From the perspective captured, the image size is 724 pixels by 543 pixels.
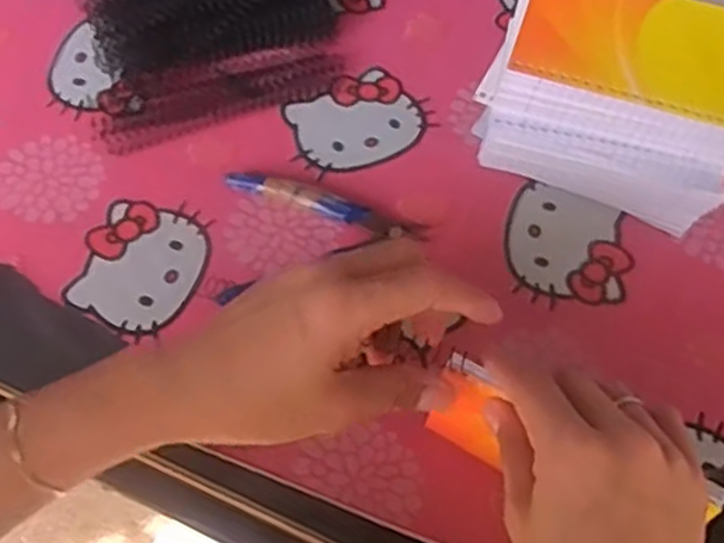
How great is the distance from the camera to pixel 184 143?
0.53 metres

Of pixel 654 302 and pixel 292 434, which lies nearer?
pixel 292 434

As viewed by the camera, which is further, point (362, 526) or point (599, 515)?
point (362, 526)

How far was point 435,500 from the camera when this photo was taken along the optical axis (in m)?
0.44

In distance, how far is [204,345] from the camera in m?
0.35

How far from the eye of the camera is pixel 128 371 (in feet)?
1.16

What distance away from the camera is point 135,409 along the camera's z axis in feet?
1.13

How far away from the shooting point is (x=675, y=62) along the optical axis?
17.66 inches

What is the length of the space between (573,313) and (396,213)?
0.393ft

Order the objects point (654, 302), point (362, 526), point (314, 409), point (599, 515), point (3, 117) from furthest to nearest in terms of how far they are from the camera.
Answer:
point (3, 117) > point (654, 302) > point (362, 526) > point (314, 409) > point (599, 515)

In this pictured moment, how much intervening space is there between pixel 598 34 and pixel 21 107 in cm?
36.2

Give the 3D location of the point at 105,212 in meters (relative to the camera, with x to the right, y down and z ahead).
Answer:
(-0.155, -0.036, 0.514)

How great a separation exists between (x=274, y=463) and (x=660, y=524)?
19.8cm

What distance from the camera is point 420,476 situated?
446mm

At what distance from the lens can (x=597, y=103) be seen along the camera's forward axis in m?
0.45

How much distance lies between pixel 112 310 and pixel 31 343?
0.05 m

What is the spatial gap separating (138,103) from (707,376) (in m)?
0.38

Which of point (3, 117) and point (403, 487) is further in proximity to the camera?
point (3, 117)

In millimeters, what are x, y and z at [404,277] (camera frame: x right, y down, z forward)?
(18, 2, 358)

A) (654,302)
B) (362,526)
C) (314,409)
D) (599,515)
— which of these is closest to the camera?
(599,515)

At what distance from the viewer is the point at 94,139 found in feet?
1.76

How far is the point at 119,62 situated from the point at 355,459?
302 mm

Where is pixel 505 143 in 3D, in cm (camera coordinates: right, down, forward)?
(8.2, -7.3, 48.0)
